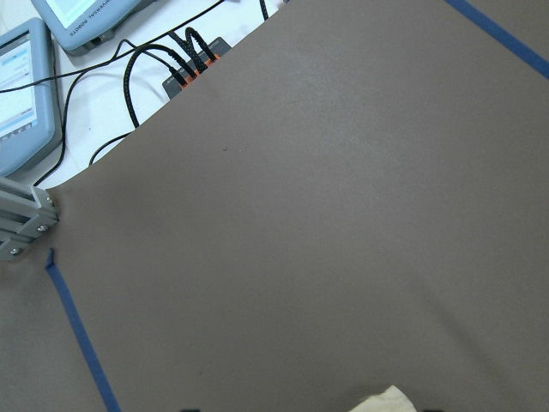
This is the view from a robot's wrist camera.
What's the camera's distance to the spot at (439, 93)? 0.293 metres
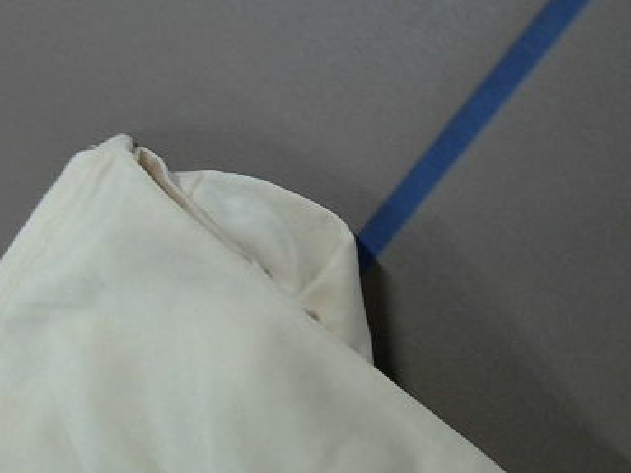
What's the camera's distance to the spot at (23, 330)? 0.305 metres
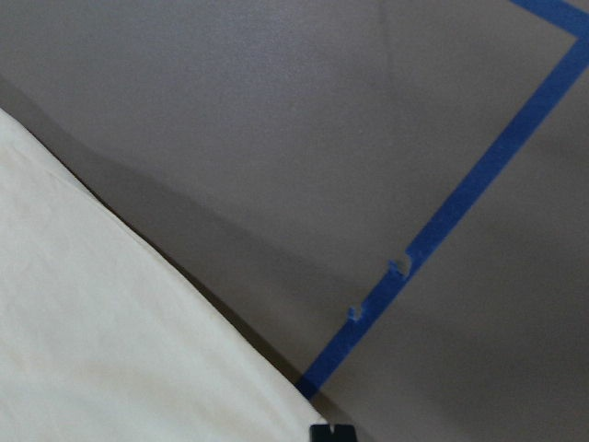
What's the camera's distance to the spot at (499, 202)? 0.186 metres
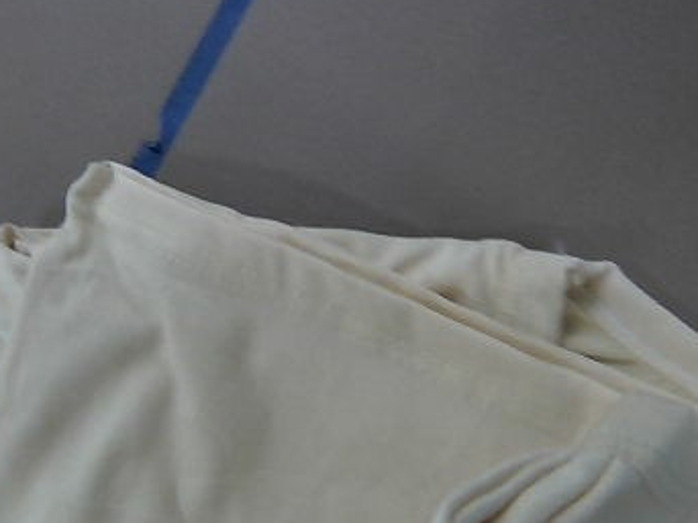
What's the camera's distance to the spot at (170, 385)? 0.307 metres
